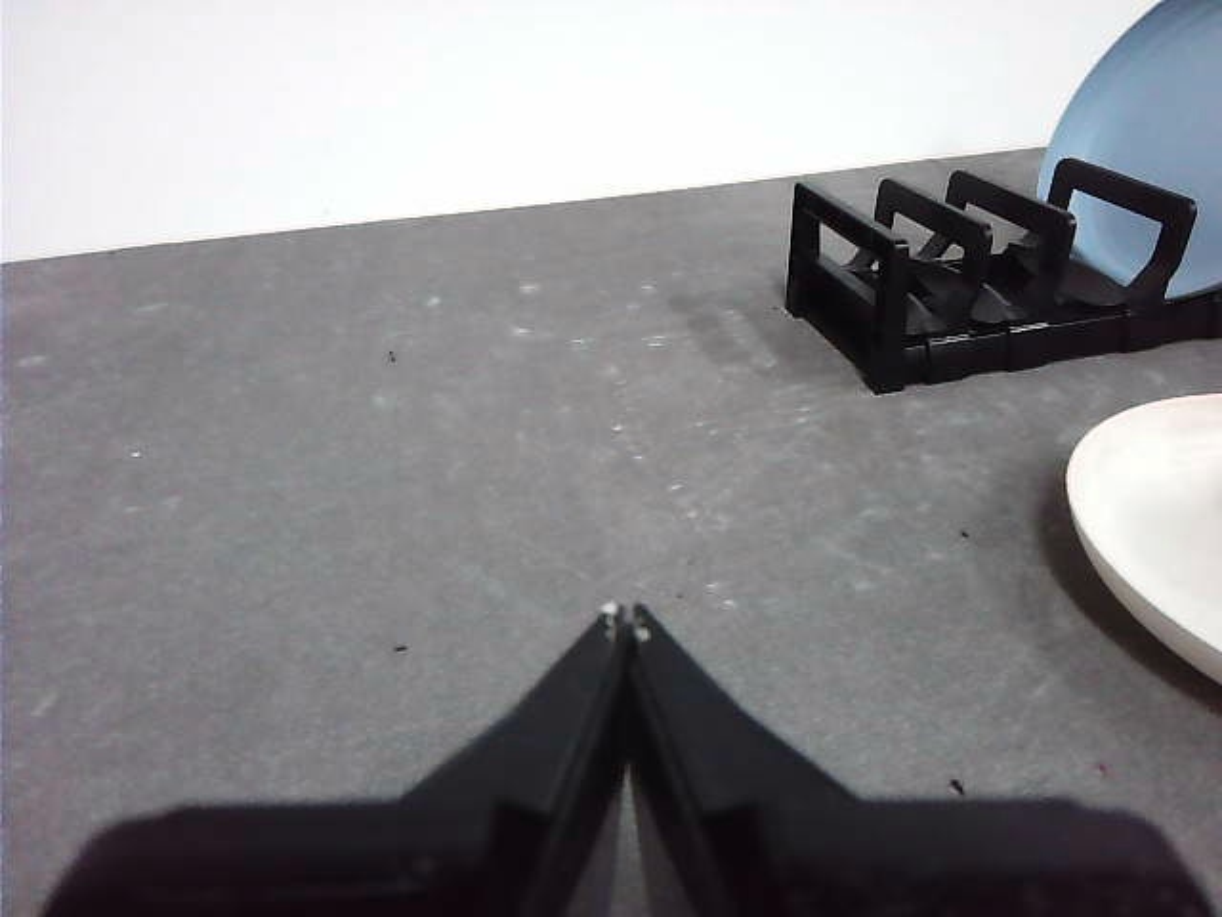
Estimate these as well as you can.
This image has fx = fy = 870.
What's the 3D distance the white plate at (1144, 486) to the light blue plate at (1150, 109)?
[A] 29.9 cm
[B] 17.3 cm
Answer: A
